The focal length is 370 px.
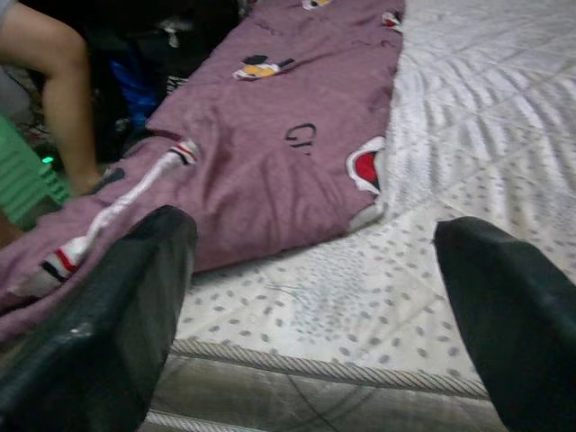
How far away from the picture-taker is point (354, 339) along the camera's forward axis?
11.36 inches

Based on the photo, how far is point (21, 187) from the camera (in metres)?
1.031

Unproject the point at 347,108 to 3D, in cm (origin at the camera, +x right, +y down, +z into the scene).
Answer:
(8.8, -15.2, 53.9)

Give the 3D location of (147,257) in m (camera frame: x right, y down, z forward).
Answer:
(-0.027, 0.009, 0.069)

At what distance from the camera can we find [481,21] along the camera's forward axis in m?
0.873

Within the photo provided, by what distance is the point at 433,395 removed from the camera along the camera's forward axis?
0.256 meters

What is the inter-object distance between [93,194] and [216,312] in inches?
9.77

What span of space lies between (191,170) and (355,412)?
0.267 meters

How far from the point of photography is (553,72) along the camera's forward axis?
621 millimetres

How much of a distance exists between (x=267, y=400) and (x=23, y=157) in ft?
3.556

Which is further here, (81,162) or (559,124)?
(81,162)

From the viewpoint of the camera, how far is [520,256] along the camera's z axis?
71 mm

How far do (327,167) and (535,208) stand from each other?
0.734ft

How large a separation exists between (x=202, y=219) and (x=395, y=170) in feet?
0.838

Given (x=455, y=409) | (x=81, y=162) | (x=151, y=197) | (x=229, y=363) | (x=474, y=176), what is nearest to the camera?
(x=455, y=409)

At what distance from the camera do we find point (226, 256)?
0.339m

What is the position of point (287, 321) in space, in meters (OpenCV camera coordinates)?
(0.000, 0.092, 0.307)

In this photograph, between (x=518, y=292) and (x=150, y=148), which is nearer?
(x=518, y=292)

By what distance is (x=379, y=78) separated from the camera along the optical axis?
63.6 centimetres

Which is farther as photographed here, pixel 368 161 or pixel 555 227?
pixel 368 161

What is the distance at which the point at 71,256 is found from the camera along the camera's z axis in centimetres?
31.1

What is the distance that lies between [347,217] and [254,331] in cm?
14.7

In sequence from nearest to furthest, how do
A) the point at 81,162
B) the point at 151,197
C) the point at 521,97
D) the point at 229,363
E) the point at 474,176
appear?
the point at 229,363 → the point at 151,197 → the point at 474,176 → the point at 521,97 → the point at 81,162
